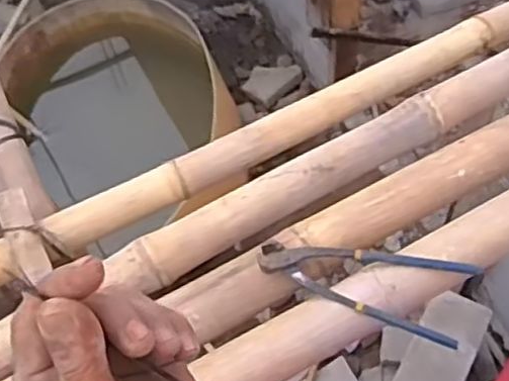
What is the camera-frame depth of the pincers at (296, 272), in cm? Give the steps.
Opposite edges: (259, 253), (482, 270)
Real size parallel to the image plane: about 22.6 cm
Size in the image = sqrt((482 - 259)^2 + (270 - 253)^2) = 224 px
Focal length: about 700 px
Distance from the camera = focal length * real size / size in the image = 700 * 22.6 / 224 = 70.6 cm
